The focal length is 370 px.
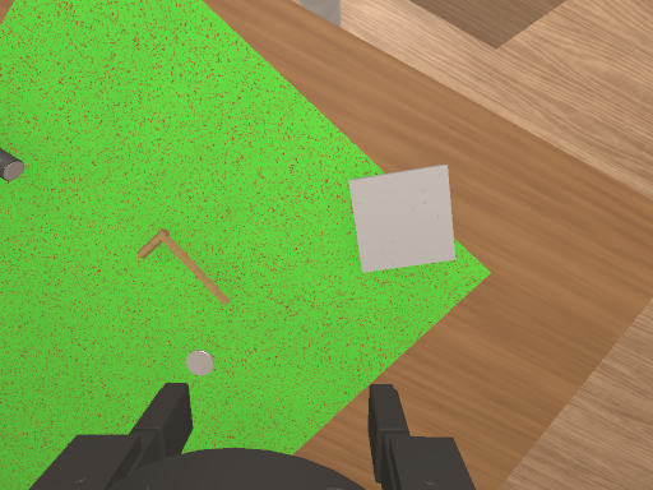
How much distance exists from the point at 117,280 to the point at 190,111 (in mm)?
118

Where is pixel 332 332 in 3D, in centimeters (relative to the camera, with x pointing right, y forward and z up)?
(0.4, 23.8, -5.7)

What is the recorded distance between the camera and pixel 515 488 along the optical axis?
1242 millimetres

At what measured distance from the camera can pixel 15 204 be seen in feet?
0.750

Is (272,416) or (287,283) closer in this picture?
(287,283)

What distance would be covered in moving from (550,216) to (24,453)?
40.2 cm

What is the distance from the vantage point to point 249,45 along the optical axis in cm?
20.0

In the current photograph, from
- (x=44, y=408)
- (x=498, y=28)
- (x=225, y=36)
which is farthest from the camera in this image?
(x=498, y=28)

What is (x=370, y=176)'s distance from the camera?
20.8 centimetres

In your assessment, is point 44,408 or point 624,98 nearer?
point 44,408

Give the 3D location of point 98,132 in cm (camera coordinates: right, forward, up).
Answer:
(-13.3, 21.5, 6.6)

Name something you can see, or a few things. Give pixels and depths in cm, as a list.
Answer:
- hex key (185, 259): 22.6 cm
- tile (403, 218): 20.8 cm
- coin (200, 363): 24.6 cm

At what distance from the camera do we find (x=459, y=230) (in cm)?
21.9

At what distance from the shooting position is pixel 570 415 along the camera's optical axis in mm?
1164

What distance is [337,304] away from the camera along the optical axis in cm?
23.3

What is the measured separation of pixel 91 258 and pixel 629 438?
158.3 cm

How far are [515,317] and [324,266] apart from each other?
125 millimetres

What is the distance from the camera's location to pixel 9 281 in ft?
0.792
